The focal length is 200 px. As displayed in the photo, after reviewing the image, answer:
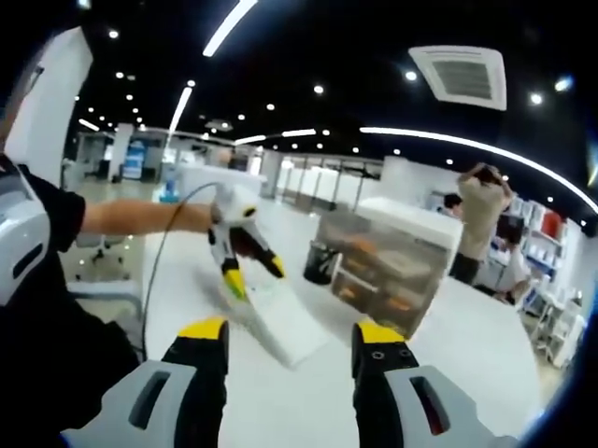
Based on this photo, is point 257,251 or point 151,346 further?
point 257,251

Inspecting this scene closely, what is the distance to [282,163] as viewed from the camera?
510.9 centimetres

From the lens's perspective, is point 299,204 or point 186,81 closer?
point 186,81

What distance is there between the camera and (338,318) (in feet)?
1.19

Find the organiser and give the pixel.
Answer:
(391, 271)

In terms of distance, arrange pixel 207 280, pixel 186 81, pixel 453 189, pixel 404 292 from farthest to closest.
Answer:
pixel 453 189
pixel 186 81
pixel 207 280
pixel 404 292

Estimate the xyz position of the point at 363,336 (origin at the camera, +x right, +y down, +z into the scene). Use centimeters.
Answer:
(3.6, 5.5, 8.8)

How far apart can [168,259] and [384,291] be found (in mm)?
498

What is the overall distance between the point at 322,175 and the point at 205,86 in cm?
378.3

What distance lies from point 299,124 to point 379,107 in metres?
2.28

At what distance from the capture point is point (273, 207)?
5.312ft

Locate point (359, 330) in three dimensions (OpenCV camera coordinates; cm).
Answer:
(3.6, 5.5, 9.5)

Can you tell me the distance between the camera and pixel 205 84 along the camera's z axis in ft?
9.33

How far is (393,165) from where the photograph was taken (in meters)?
4.55

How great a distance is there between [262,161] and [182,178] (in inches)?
184.78

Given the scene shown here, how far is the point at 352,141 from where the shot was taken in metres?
4.70

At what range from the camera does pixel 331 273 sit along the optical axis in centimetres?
51.3

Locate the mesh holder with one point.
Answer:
(320, 263)

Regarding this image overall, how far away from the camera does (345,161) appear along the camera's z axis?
5080mm
